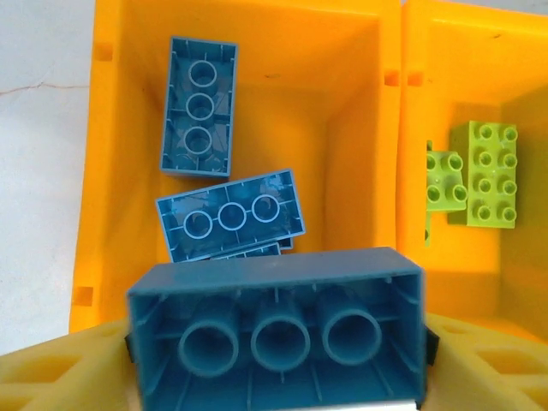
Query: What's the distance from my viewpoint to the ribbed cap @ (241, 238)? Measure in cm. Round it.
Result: ribbed cap not visible
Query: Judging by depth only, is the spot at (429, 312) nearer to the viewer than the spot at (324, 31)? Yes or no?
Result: no
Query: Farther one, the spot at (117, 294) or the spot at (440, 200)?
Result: spot at (440, 200)
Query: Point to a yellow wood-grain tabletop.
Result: no yellow wood-grain tabletop in view
